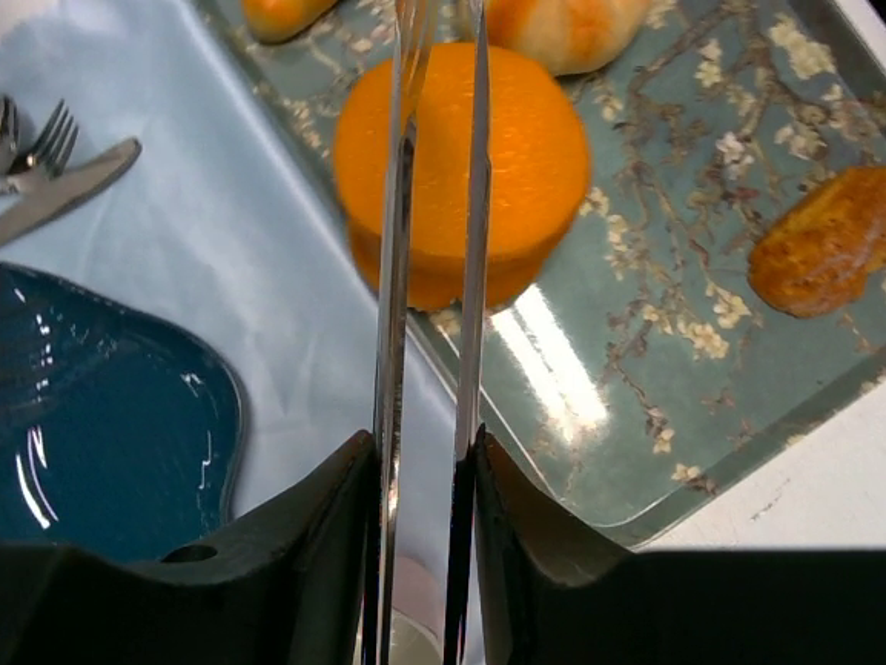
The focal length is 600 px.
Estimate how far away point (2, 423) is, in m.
0.33
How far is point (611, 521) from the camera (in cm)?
35.0
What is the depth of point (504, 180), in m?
0.26
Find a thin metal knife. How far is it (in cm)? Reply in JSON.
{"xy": [86, 180], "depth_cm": 35.8}
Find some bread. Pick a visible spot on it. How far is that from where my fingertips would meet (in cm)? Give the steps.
Where the fingertips would meet: pixel (424, 444), depth ≈ 14.9 cm
Bread: pixel (840, 234), depth ≈ 31.6 cm
Forward = object depth − fingertip depth = 31.6 − 14.9 = 16.7 cm
Right of the fingertips ≈ 21.4 cm
Down from the fingertips ≈ -9.3 cm
Straight-line distance = √(forward² + right² + down²) = √(16.7² + 21.4² + (-9.3)²) = 28.7 cm
